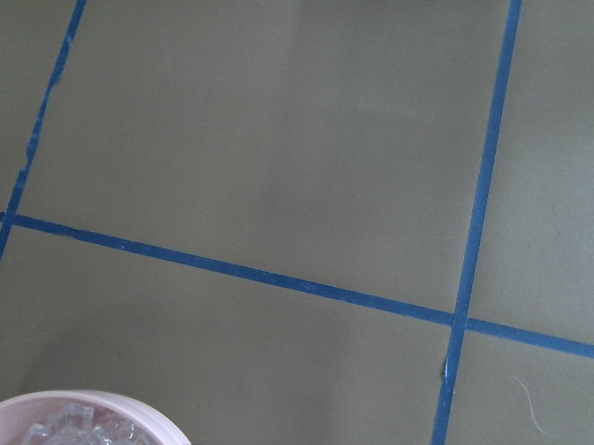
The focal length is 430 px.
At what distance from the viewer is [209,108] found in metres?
0.385

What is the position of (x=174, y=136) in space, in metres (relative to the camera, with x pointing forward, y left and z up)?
(0.384, 0.111, 0.076)

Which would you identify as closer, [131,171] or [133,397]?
[133,397]

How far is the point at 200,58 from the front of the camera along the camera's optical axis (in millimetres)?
394

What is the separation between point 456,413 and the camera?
32.9cm

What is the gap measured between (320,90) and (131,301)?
0.245 metres

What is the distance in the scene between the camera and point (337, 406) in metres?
0.337

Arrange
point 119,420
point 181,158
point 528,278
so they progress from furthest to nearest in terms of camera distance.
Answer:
point 181,158
point 528,278
point 119,420

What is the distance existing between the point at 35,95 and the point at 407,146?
34.7 cm

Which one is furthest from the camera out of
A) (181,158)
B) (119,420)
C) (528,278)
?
(181,158)

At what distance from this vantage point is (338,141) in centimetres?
37.0

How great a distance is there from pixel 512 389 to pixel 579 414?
0.167 ft

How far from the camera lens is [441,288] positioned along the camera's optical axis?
0.344 meters

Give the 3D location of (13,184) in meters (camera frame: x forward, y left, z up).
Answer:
(0.392, 0.260, 0.033)

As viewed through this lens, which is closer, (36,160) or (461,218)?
(461,218)

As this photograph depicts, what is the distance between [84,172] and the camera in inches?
15.23

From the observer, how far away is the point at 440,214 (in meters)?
0.353

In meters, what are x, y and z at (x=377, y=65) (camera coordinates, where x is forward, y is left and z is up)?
(0.378, -0.070, 0.137)

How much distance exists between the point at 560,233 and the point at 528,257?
0.032 m

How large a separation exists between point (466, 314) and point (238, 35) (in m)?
0.313

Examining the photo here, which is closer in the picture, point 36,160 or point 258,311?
point 258,311

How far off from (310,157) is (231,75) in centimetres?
10.6

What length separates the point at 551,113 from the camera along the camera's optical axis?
1.173 feet
